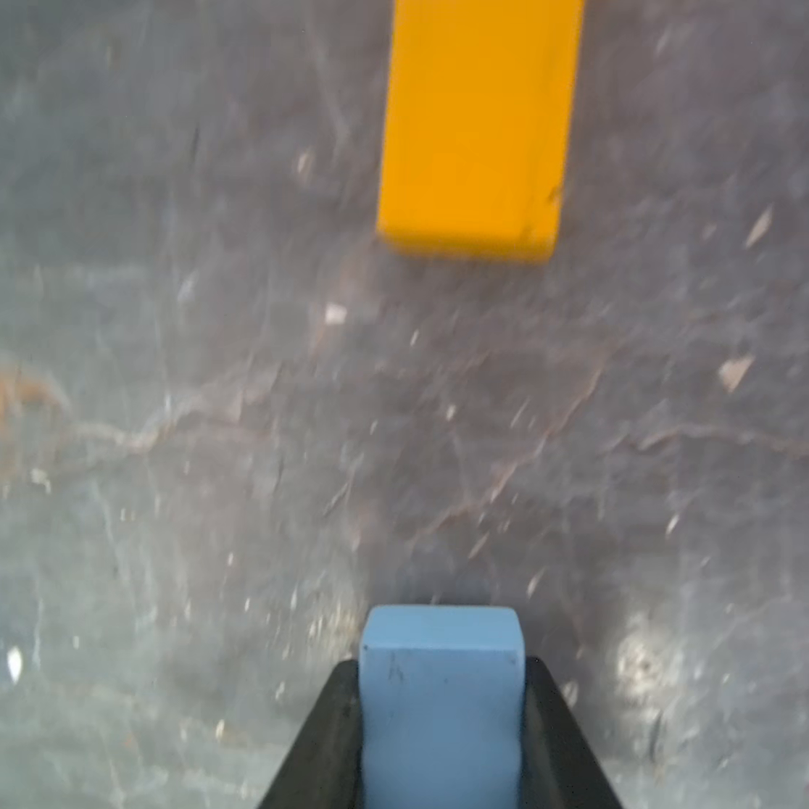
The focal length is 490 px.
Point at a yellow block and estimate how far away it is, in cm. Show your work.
Location: (482, 67)
Edge pixels: (386, 117), (567, 132)
Apparent span = sqrt((567 - 386)**2 + (132 - 117)**2) = 182 px
True span ~ 2.9 cm
Distance = focal length * true span / apparent span = 490 * 2.9 / 182 = 7.8 cm
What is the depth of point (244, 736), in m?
0.11
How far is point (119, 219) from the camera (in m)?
0.10
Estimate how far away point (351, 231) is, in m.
0.10
